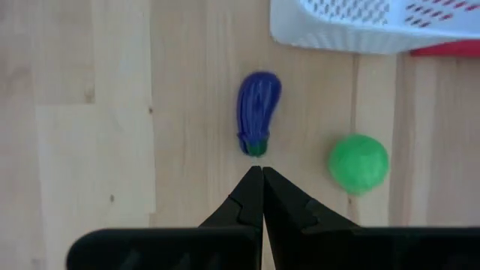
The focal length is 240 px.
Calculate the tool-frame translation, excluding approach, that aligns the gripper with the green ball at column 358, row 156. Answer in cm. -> Shift 9.0cm to the right and 3.1cm down.
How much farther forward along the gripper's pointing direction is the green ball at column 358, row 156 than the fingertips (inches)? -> 3.7in ahead.
